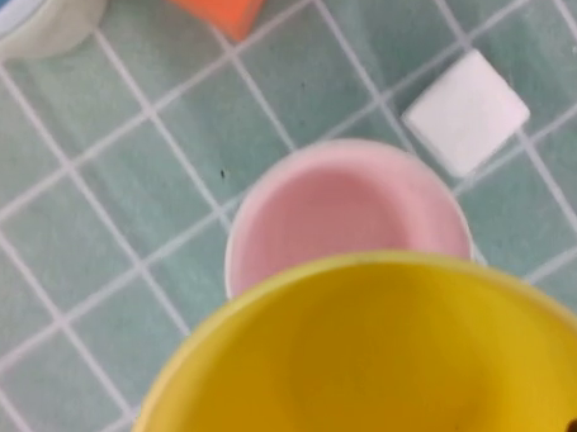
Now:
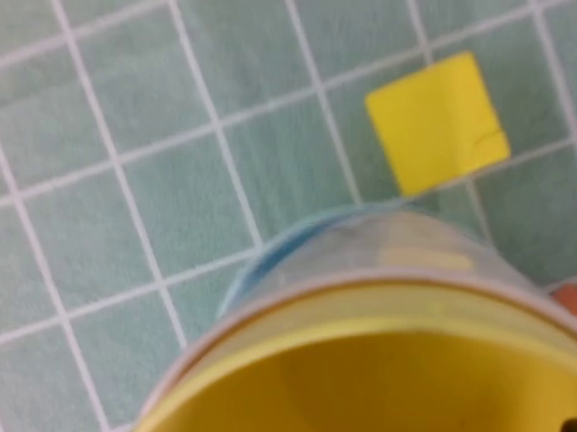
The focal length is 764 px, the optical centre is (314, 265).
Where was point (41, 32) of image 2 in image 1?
out of view
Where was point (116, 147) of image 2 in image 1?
out of view
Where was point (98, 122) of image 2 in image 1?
out of view
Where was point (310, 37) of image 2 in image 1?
out of view
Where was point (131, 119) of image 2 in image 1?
out of view
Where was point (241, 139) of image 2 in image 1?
out of view
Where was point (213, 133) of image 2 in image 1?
out of view
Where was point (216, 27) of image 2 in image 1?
out of view
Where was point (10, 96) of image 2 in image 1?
out of view
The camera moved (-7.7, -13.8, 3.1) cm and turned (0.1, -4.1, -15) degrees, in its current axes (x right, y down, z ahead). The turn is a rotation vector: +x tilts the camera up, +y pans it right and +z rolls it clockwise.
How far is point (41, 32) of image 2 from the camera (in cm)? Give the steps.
In image 1: out of view, so can't triangulate
Estimated depth: about 29.5 cm
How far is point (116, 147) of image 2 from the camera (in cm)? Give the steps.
In image 1: out of view, so can't triangulate
Estimated depth: about 29.8 cm
